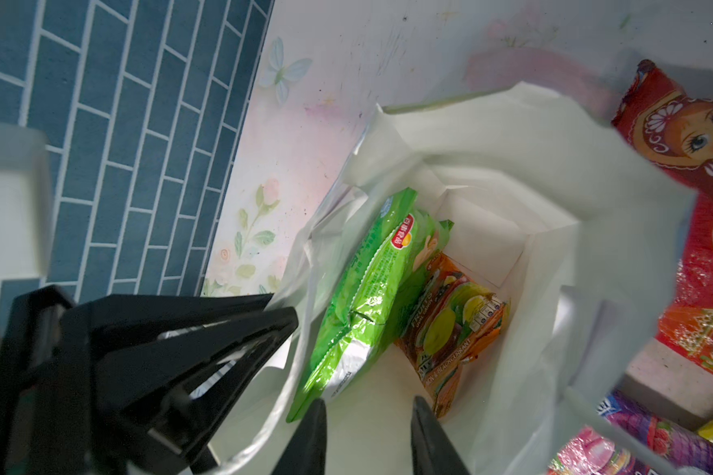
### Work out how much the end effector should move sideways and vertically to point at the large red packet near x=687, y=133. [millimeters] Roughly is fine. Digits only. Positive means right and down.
+262, -71

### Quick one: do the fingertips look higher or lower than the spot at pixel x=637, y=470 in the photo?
higher

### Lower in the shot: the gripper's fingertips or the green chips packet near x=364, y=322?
the gripper's fingertips

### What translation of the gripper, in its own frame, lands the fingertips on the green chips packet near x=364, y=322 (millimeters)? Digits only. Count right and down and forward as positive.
+1, +44, +95

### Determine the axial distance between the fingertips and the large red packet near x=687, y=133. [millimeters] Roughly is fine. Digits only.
179

